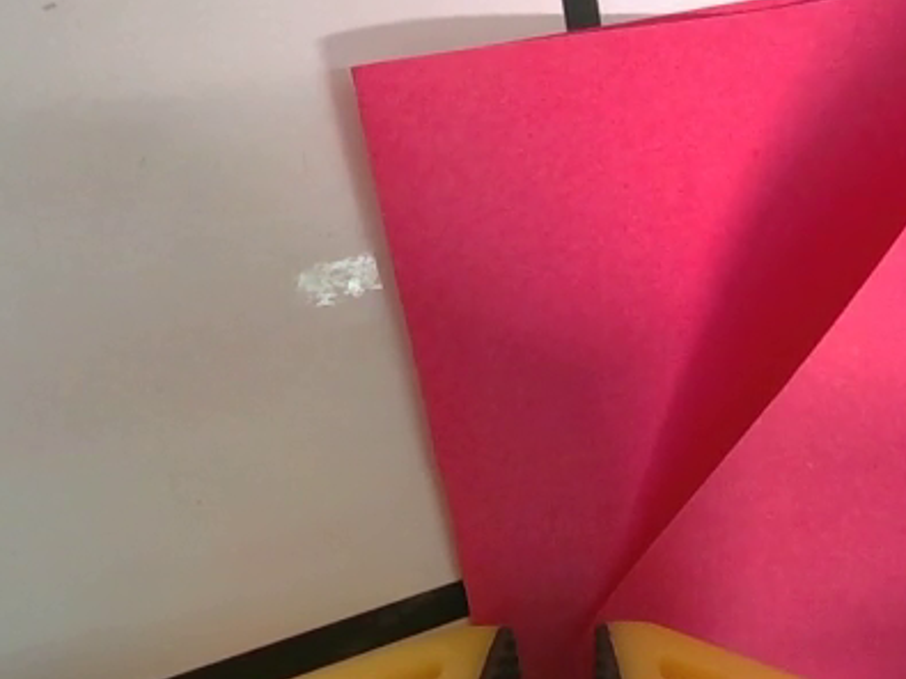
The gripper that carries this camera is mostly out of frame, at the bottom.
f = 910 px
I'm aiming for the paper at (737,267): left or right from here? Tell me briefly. Hmm, right.
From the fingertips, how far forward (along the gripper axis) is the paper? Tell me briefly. 0.021 m.
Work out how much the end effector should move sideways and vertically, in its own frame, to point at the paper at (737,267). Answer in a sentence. Shift 0.020 m to the right and 0.035 m up.
